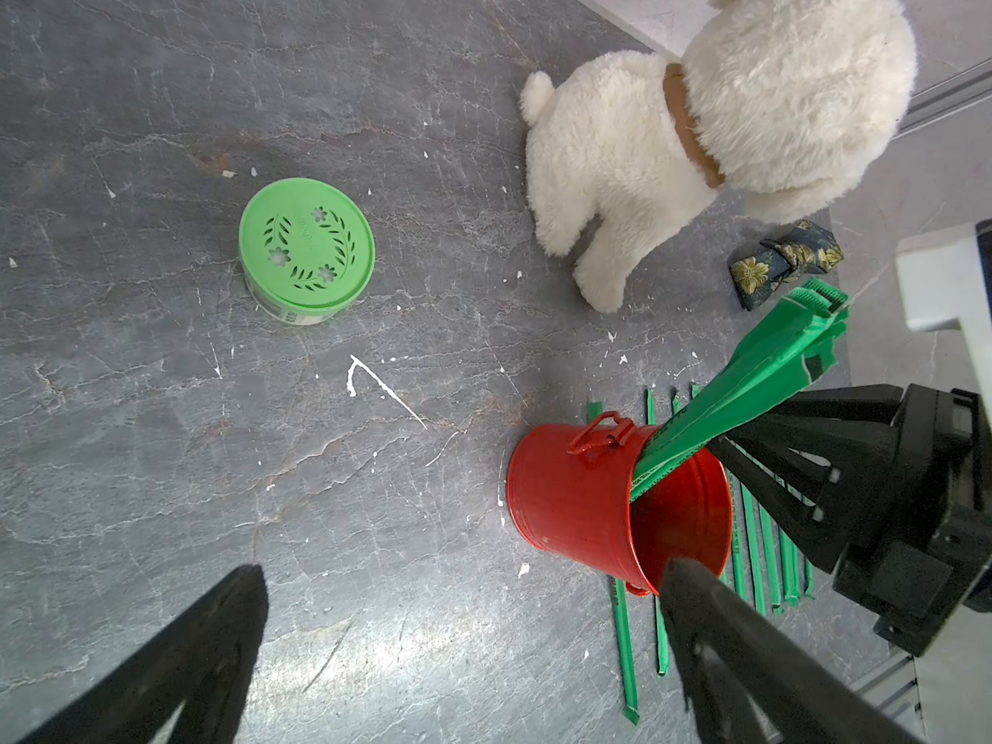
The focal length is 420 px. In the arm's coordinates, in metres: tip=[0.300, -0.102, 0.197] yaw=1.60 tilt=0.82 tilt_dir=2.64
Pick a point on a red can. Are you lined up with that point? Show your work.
Red can: at (566, 496)
Going straight down, the gripper lands at: (322, 505)
Offset right in the picture ≈ 0.131 m
Offset up in the picture ≈ 0.004 m
Picture right, in the arm's axes = (cos(yaw), sin(yaw)) = (cos(1.60), sin(1.60)) = (-0.029, 1.000)
Picture up, in the arm's axes = (-sin(yaw), cos(yaw)) = (-1.000, -0.029)
Move = offset right · picture right + offset up · picture up = 0.131 · (-0.029, 1.000) + 0.004 · (-1.000, -0.029) = (-0.008, 0.131) m
Goal = tip + move = (0.300, -0.102) + (-0.008, 0.131) = (0.292, 0.029) m
Distance to move = √((-0.008)² + 0.131²) = 0.131 m
Lined up (within 0.02 m)? 0.131 ≥ 0.02, so no
